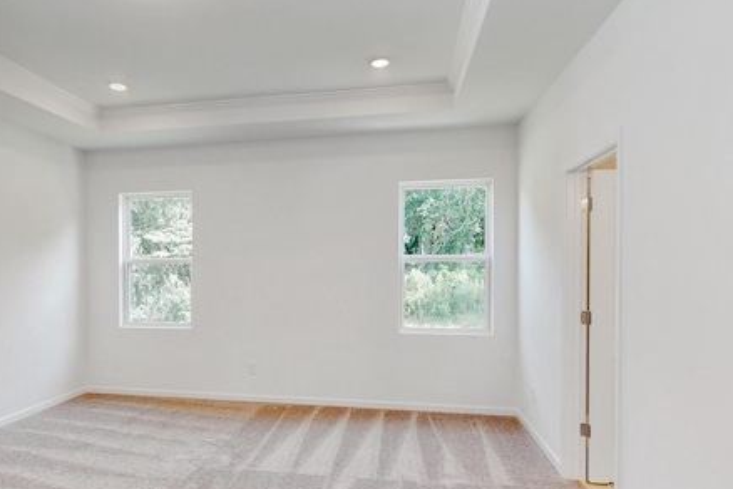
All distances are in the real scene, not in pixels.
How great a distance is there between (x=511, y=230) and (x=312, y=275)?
1.86 m

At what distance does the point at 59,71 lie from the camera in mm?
3158

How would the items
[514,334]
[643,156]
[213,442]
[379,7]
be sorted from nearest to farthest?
[643,156] → [379,7] → [213,442] → [514,334]

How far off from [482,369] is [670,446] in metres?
2.40

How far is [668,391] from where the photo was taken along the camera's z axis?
6.49 feet

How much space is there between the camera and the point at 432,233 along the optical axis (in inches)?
177

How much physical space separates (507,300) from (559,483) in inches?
64.5

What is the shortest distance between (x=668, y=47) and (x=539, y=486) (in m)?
2.43

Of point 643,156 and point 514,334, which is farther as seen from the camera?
point 514,334

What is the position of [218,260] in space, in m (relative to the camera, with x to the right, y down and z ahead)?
(-1.50, 0.16, 4.53)

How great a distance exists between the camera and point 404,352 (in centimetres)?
437

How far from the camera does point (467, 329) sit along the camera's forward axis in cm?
443

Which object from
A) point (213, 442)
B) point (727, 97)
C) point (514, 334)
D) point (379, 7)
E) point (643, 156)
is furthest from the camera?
point (514, 334)

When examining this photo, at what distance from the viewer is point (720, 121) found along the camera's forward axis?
1676 mm

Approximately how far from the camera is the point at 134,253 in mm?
4766

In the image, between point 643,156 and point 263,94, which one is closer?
point 643,156

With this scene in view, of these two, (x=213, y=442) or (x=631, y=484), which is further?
(x=213, y=442)

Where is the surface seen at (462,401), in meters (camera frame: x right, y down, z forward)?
(0.83, 1.40, 4.33)

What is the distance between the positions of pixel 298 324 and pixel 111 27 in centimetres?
289

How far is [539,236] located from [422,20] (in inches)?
70.7

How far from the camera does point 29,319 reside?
12.7 feet

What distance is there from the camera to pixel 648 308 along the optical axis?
2122 millimetres

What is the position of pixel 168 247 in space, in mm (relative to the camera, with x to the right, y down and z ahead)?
(-2115, 28, 4715)
